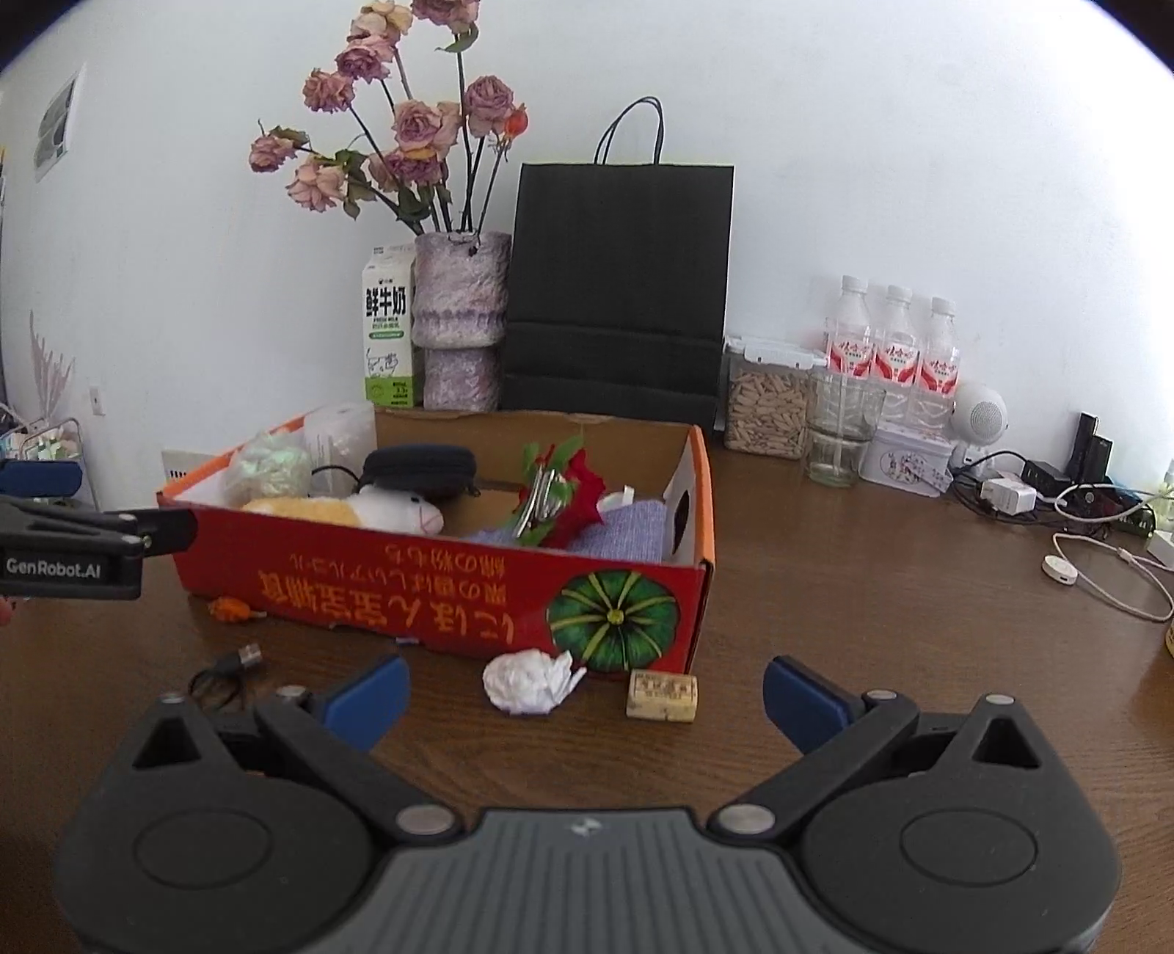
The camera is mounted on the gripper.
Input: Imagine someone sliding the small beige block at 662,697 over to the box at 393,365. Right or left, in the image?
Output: left
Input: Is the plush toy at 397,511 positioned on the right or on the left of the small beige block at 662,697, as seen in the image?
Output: left
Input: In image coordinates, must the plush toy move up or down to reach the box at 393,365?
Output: up
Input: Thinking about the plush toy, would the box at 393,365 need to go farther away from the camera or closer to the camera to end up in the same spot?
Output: closer
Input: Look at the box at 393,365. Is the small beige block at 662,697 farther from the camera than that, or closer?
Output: closer
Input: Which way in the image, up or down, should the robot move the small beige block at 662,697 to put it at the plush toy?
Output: up
